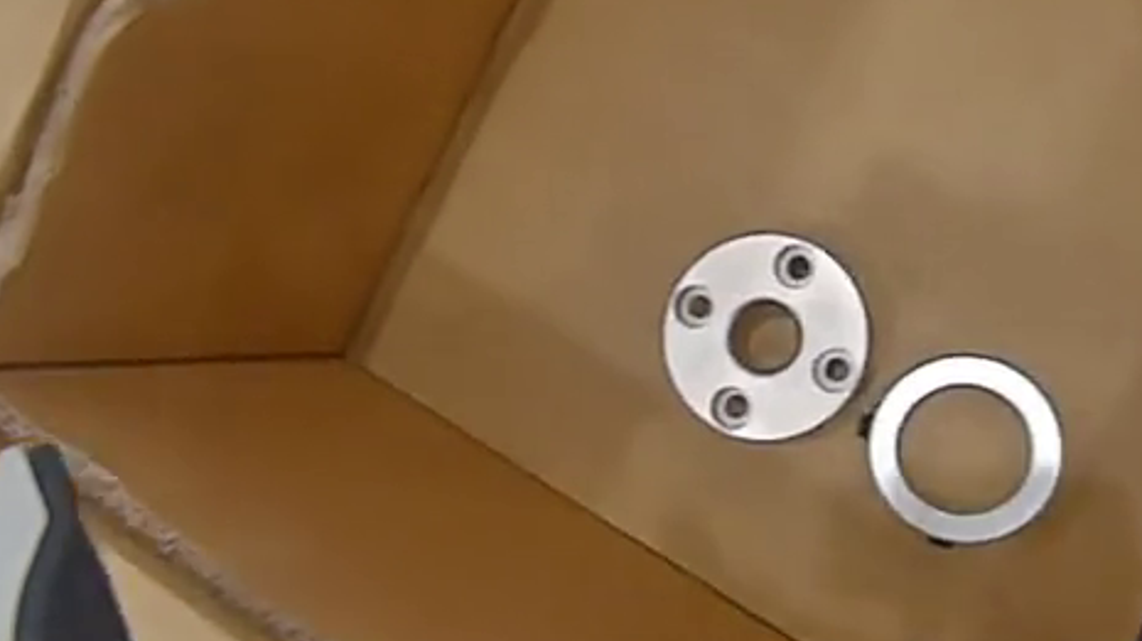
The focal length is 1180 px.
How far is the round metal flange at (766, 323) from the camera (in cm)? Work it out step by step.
Actual size ≈ 5.6 cm
Endpoints: (766, 234), (766, 440)
Size in pixels = 440 − 234 = 206 px
Distance = focal length × actual size ÷ size in pixels = 1180 × 5.6 ÷ 206 = 32.1 cm
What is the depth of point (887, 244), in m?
0.327
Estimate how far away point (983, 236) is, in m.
0.319
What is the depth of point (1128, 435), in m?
0.310
